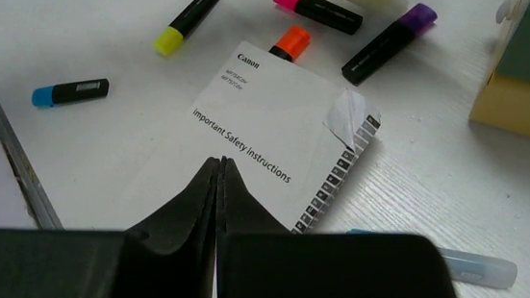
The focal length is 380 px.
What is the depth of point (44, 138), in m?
0.47
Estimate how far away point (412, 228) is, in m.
0.31
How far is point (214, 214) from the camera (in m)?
0.09
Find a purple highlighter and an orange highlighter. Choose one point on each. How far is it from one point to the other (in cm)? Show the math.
Purple highlighter: at (416, 21), depth ≈ 36.9 cm
Orange highlighter: at (292, 43), depth ≈ 40.3 cm
Difference across the image ≈ 11.9 cm
Depth difference = 40.3 − 36.9 = 3.4 cm
Total distance = √(difference across the image² + depth difference²) = √(11.9² + 3.4²) = 12.4 cm
